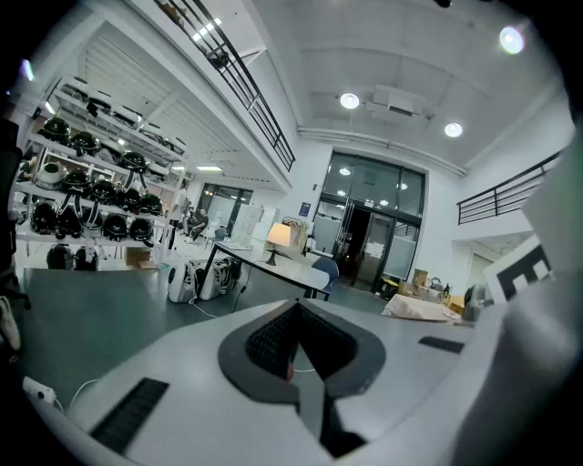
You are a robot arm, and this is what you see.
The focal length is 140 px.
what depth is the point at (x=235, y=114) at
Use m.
1.765 metres

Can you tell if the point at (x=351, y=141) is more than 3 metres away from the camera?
Yes

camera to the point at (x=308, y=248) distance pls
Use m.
4.010 metres

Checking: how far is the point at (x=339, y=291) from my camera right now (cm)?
329.0 centimetres

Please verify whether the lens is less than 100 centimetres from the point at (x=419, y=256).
No

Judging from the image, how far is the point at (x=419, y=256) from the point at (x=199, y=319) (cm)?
542.2 centimetres

